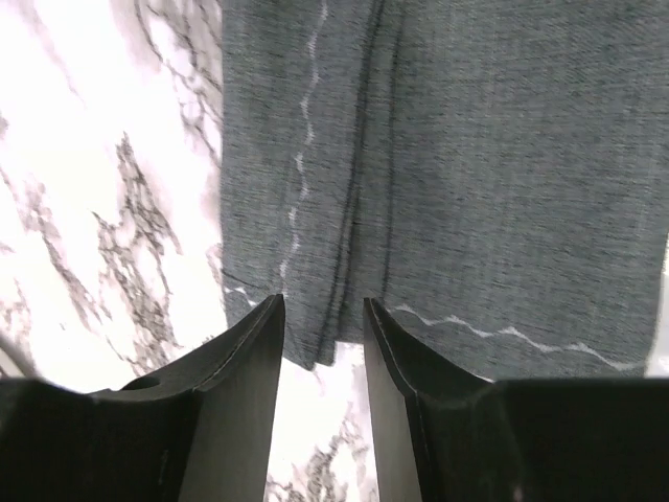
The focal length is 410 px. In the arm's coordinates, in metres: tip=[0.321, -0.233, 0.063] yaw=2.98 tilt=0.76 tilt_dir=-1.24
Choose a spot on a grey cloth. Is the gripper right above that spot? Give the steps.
Grey cloth: pixel (458, 157)
Where the gripper would land: (355, 282)
Offset right in the picture ~ 0.041 m
Offset up in the picture ~ 0.053 m
Picture right, in the arm's axes = (cos(yaw), sin(yaw)) = (cos(2.98), sin(2.98)) = (-0.987, 0.161)
Picture up, in the arm's axes = (-sin(yaw), cos(yaw)) = (-0.161, -0.987)
Move = offset right * picture right + offset up * picture up = 0.041 * (-0.987, 0.161) + 0.053 * (-0.161, -0.987) = (-0.049, -0.046) m
Target = tip + move = (0.321, -0.233) + (-0.049, -0.046) = (0.272, -0.279) m
Distance to move = sqrt((-0.049)**2 + (-0.046)**2) = 0.067 m
Lined up (within 0.02 m)? 0.067 >= 0.02, so no
